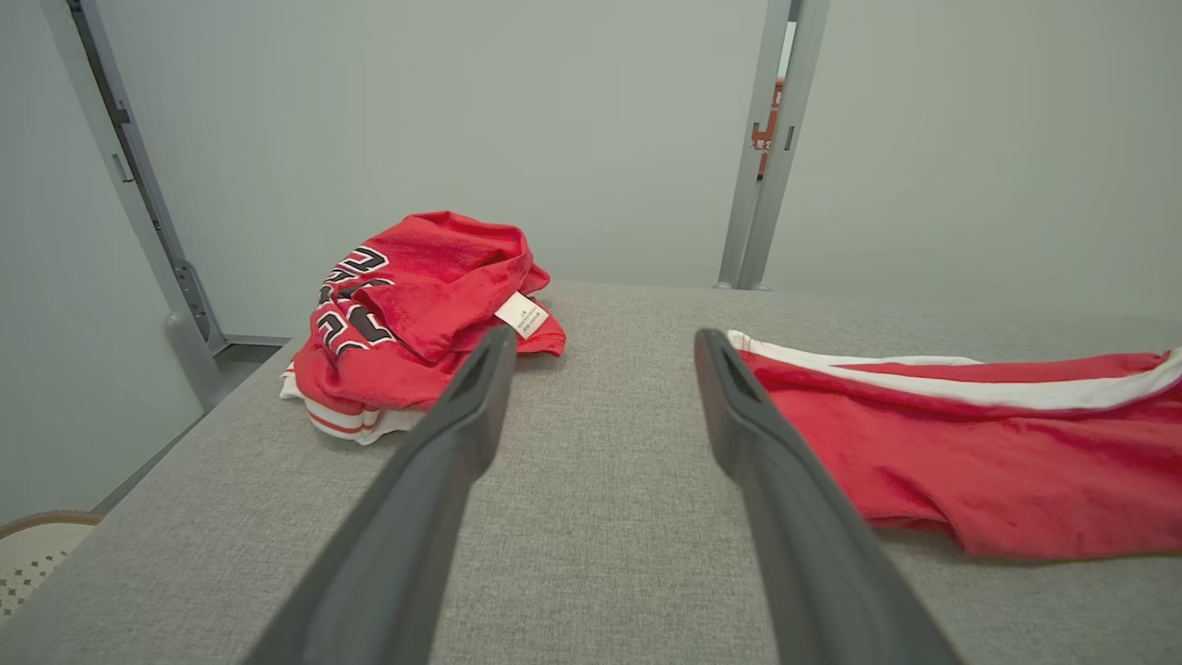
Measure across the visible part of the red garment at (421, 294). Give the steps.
True span ≈ 18.9 cm
Endpoints: (309, 412), (489, 224)
Span in pixels = √((489 − 309)² + (412 − 224)²) = 260 px
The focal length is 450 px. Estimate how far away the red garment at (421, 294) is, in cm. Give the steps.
Depth = focal length × true span / span in pixels = 450 × 18.9 / 260 = 32.7 cm
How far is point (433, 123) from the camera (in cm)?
67.2
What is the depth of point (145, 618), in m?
0.18
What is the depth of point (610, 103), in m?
0.65
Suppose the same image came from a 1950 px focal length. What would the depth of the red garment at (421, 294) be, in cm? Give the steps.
Depth = focal length × true span / span in pixels = 1950 × 18.9 / 260 = 141.8 cm
